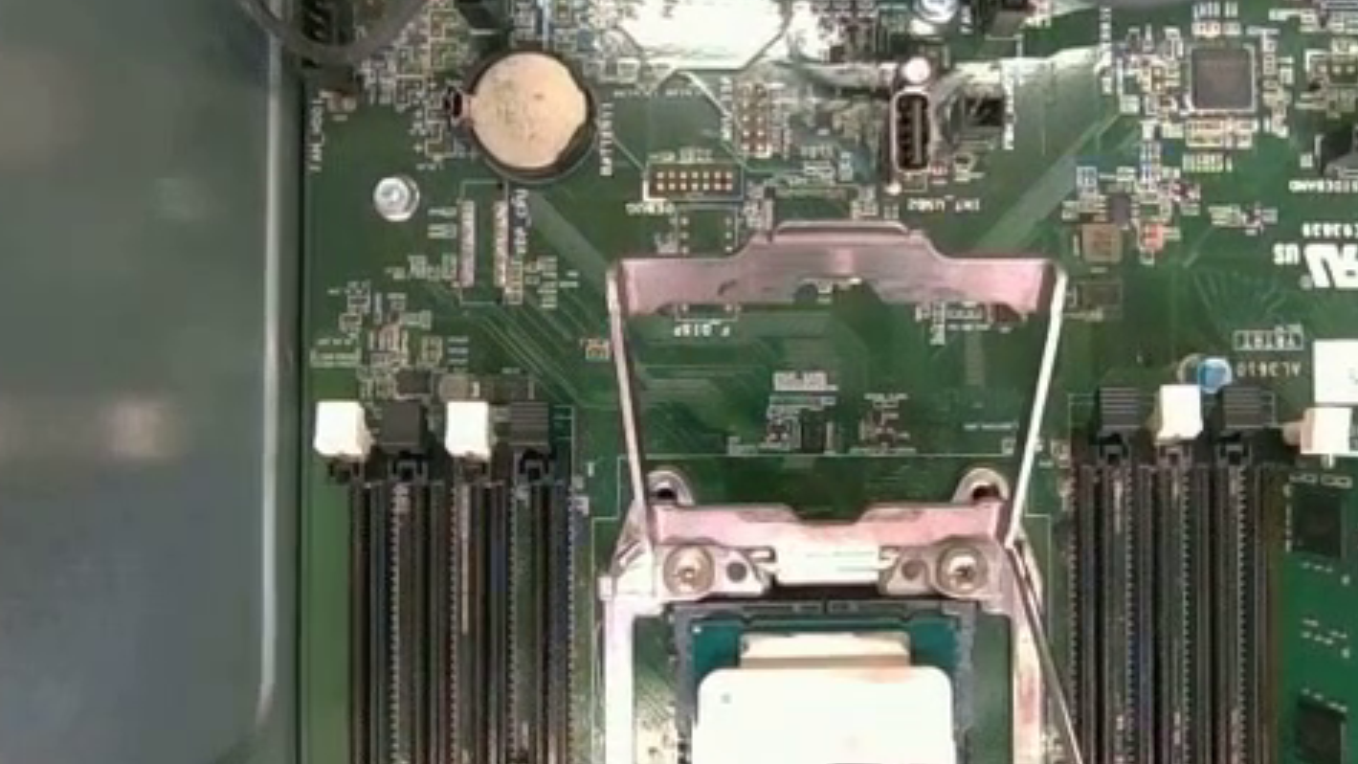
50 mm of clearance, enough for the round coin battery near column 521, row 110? yes
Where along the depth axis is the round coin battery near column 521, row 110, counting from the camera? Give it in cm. It's 19.3 cm away.
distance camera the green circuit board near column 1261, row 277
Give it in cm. I'd say 20.3 cm.
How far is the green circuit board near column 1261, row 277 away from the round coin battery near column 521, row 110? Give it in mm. Straight line: 133 mm.
